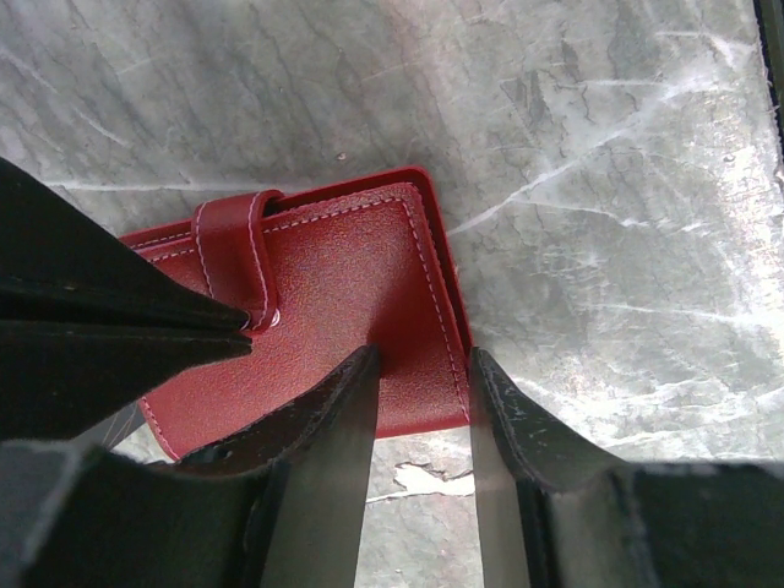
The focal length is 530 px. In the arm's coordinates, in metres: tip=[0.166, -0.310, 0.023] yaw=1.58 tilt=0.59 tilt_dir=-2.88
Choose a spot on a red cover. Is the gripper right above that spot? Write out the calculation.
Red cover: at (333, 266)
Spot straight below the gripper: (425, 355)
Error right in the image: about -0.025 m
Error up in the image: about 0.026 m
Image right, in the arm's axes = (cos(yaw), sin(yaw)) = (cos(1.58), sin(1.58)) = (-0.009, 1.000)
Image up, in the arm's axes = (-sin(yaw), cos(yaw)) = (-1.000, -0.009)
Move = error right * image right + error up * image up = -0.025 * (-0.009, 1.000) + 0.026 * (-1.000, -0.009) = (-0.026, -0.025) m
New position = tip + move = (0.166, -0.310) + (-0.026, -0.025) = (0.140, -0.335) m
Length of the move = sqrt((-0.026)^2 + (-0.025)^2) = 0.036 m
Lined up (within 0.02 m)? 0.036 >= 0.02, so no
